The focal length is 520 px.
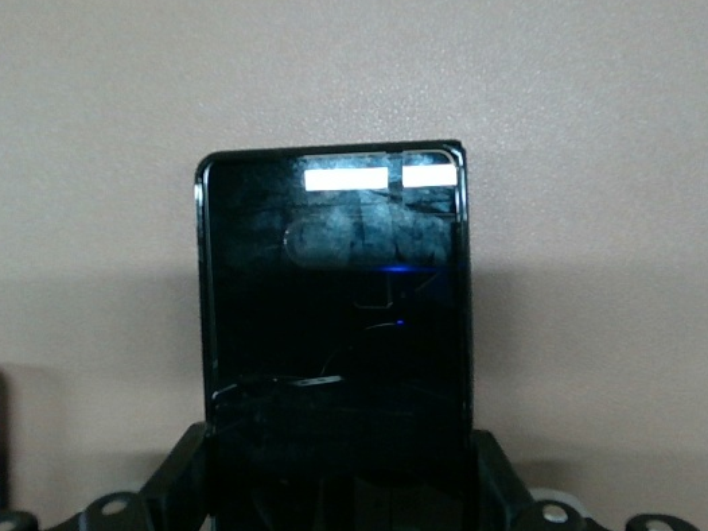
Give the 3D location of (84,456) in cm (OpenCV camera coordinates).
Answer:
(-7.8, 5.5, 15.6)

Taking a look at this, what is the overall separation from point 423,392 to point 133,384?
0.083m

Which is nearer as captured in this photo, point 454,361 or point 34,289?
point 454,361

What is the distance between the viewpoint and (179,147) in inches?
5.77

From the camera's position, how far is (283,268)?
132 millimetres

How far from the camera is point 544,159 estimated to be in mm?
139

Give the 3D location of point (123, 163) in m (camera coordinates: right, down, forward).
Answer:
(-0.065, -0.029, 0.148)

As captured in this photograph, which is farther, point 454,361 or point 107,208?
point 107,208

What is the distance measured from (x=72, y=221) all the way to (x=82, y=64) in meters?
0.044

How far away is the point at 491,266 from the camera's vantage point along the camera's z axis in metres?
0.142

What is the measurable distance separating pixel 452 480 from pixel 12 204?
14.3 centimetres

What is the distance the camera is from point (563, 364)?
142 millimetres

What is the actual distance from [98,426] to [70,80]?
0.099 meters

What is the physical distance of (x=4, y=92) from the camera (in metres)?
0.149

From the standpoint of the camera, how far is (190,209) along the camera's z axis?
5.81 inches

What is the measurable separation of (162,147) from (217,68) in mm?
27

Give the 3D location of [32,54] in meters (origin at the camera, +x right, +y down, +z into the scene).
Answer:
(-0.090, -0.059, 0.148)

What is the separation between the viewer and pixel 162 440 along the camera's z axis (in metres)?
0.153

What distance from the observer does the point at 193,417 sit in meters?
0.152

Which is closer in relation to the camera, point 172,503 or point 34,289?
point 172,503

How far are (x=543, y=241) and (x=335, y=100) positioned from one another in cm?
6.9
